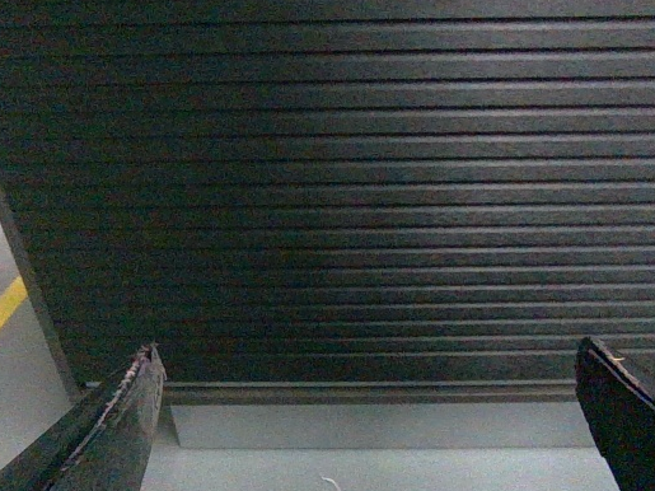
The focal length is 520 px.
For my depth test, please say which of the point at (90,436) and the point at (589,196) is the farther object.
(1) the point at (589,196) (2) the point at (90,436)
1
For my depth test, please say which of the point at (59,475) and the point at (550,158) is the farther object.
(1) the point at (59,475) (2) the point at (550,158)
2
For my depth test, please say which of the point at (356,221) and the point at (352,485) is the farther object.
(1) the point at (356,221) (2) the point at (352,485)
2
